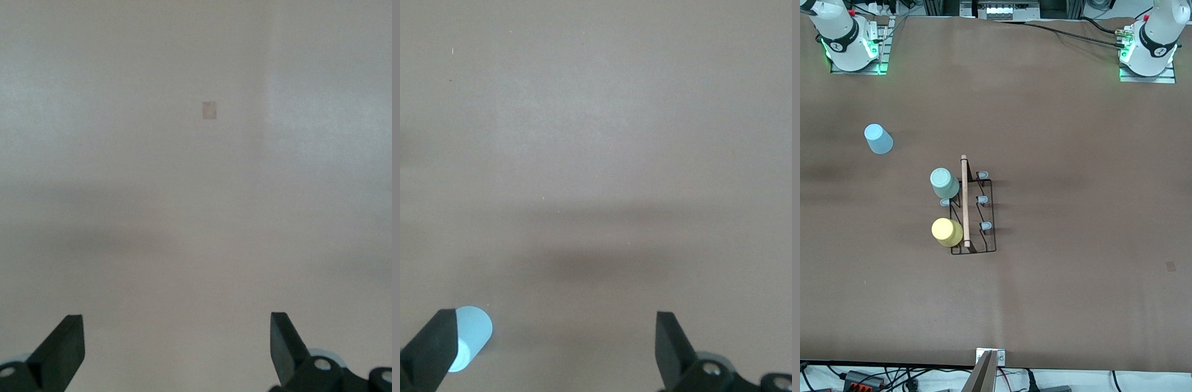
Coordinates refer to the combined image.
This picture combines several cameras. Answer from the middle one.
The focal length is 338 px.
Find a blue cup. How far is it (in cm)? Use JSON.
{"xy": [472, 334], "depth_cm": 51.3}
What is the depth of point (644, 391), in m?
0.580
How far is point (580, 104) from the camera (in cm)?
51.7
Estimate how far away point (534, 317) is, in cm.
56.5
